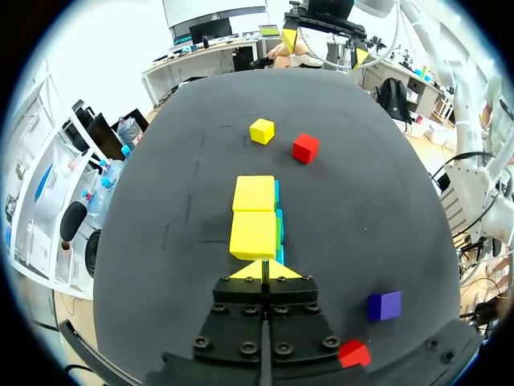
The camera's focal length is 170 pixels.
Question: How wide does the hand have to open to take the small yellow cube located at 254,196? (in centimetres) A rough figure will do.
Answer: 3 centimetres

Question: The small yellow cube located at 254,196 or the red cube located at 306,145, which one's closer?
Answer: The small yellow cube

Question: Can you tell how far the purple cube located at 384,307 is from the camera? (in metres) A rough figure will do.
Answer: 0.12 metres

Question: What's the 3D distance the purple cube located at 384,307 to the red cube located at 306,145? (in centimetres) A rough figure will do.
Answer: 24 centimetres

